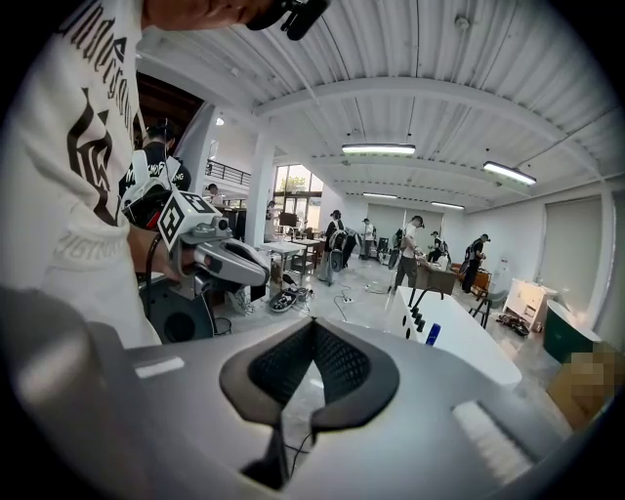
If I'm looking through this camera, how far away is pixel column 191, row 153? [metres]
1.45 m or so.

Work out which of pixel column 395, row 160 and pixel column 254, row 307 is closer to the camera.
Pixel column 254, row 307, by the look of it.

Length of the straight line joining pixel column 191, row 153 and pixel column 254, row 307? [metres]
Roughly 2.26 m.

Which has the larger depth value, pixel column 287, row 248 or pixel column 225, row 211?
Pixel column 287, row 248, I'd say.

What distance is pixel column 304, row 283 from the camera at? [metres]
Close to 2.94 m.

